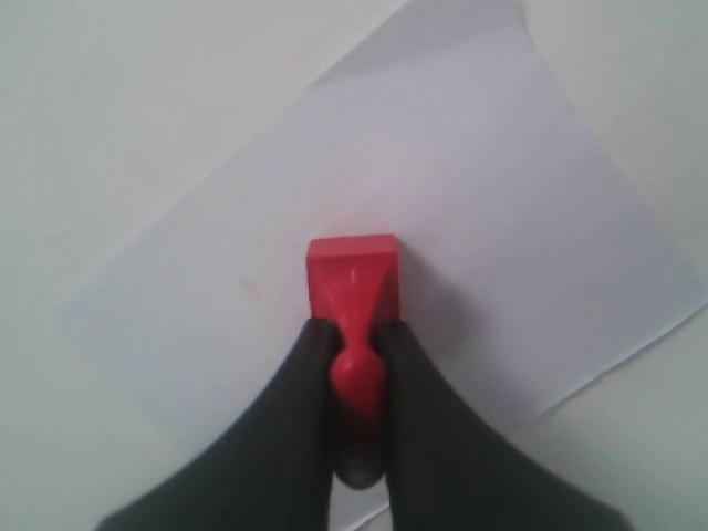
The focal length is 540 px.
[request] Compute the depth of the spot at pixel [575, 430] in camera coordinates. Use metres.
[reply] 0.13 m
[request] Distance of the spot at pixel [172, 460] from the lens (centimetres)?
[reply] 14 cm
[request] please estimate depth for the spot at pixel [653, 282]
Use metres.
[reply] 0.12 m
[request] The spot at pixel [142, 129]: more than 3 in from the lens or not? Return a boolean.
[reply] true
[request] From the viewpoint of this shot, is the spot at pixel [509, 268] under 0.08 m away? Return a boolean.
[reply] false
